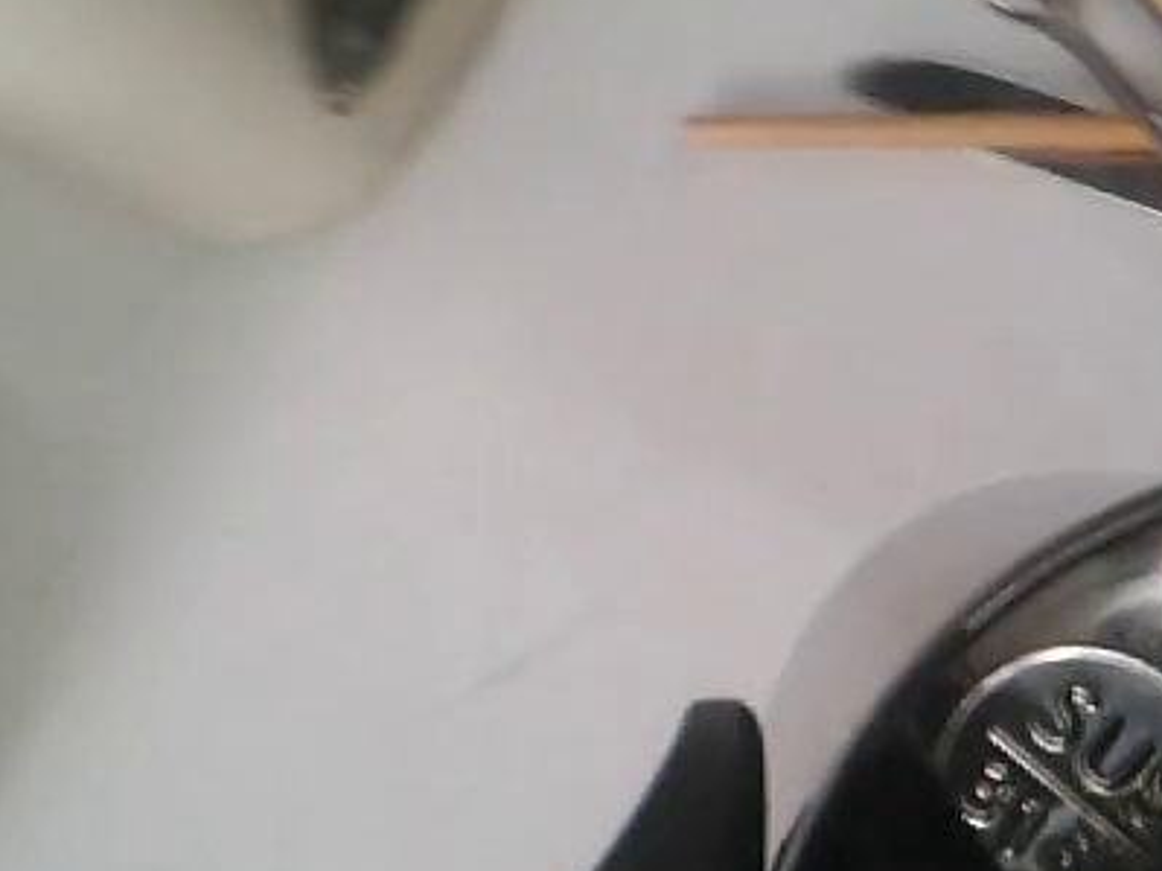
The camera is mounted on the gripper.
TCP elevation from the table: 16.4 cm
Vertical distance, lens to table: 28.6 cm
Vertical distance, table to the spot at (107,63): 8.7 cm
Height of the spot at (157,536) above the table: 0.0 cm
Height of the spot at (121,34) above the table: 9.1 cm
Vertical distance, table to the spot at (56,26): 10.0 cm
